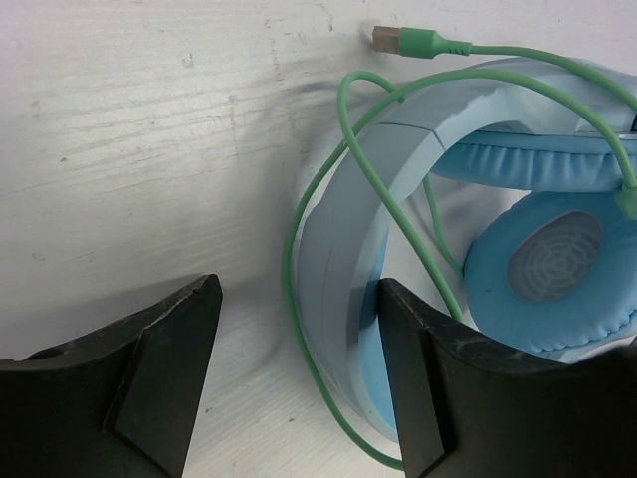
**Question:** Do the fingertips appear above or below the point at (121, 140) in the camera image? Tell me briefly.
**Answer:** In the camera image, the fingertips are below the point at (121, 140).

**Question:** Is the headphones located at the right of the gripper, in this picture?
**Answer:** Yep

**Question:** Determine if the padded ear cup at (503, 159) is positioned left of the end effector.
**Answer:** Nope

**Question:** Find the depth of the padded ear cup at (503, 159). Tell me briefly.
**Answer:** I'd estimate 16 centimetres.

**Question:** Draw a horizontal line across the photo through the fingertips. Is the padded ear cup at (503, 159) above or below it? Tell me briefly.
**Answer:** In the photo, the padded ear cup at (503, 159) is above the fingertips.

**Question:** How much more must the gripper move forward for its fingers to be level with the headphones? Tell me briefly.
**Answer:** Something like 5 centimetres.

